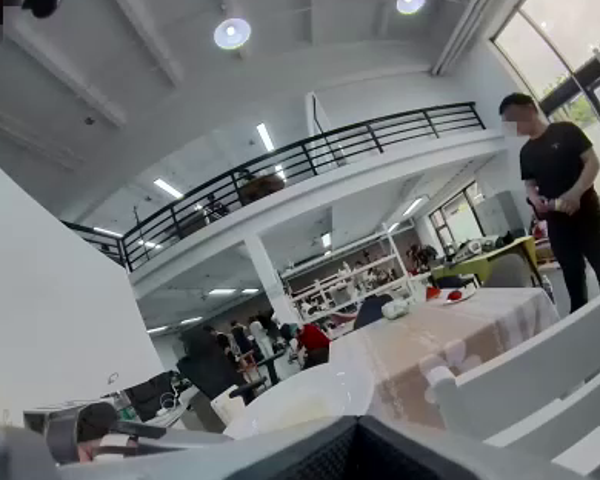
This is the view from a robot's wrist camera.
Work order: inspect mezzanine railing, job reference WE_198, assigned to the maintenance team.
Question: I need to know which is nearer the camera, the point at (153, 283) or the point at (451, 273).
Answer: point at (451, 273)

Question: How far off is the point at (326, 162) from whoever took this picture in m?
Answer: 3.95

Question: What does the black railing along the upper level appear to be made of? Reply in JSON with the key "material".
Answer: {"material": "metal"}

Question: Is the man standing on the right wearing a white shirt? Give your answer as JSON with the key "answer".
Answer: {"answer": "no"}

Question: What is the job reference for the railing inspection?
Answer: The job reference for the railing inspection is WE_198.

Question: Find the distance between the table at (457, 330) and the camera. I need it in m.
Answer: 0.49

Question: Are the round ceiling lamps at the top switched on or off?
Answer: Switched on

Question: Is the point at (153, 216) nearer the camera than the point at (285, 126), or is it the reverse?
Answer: point at (153, 216)

